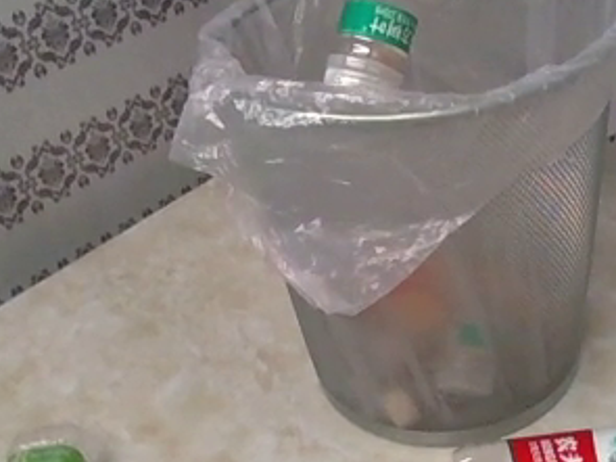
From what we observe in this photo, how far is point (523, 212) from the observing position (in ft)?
1.537

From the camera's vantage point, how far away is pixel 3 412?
697mm

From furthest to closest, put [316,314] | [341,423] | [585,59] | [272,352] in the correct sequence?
1. [272,352]
2. [341,423]
3. [316,314]
4. [585,59]

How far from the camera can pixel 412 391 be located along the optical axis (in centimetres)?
55.6

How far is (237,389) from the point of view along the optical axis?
670mm

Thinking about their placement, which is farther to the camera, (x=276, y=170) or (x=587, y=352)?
(x=587, y=352)

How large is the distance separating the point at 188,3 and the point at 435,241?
1.979 feet

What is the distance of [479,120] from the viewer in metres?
0.411

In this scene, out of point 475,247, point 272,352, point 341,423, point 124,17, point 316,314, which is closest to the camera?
point 475,247

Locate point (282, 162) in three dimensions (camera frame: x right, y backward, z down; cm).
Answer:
(-1.3, -43.7, -3.6)

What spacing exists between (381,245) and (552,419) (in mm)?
227

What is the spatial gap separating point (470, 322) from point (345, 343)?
8.6cm

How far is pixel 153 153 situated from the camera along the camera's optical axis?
3.229 feet

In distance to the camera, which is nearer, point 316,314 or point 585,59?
point 585,59

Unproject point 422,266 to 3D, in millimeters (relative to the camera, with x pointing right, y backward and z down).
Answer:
(67, -474, 21)

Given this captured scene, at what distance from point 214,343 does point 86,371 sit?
0.378ft

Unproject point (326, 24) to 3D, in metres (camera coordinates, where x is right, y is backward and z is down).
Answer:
(0.015, -0.623, -0.153)

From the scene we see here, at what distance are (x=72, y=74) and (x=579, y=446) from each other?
0.646 m

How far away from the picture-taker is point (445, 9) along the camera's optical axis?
0.621 metres

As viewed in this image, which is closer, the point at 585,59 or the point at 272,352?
the point at 585,59

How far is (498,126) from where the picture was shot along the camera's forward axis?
1.367 feet

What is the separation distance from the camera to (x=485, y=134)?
0.419 metres

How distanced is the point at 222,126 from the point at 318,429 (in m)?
0.277
